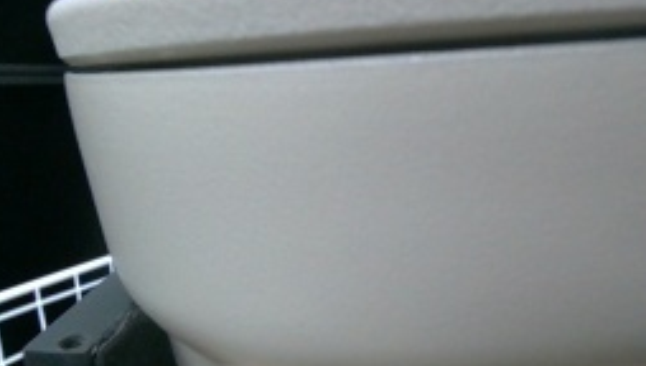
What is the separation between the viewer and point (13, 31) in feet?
3.81

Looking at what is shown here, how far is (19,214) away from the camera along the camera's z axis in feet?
3.89

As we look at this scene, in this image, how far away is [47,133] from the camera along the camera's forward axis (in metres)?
1.24

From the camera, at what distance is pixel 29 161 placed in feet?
3.94

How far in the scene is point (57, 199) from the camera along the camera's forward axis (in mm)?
1266

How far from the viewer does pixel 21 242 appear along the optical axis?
1192mm
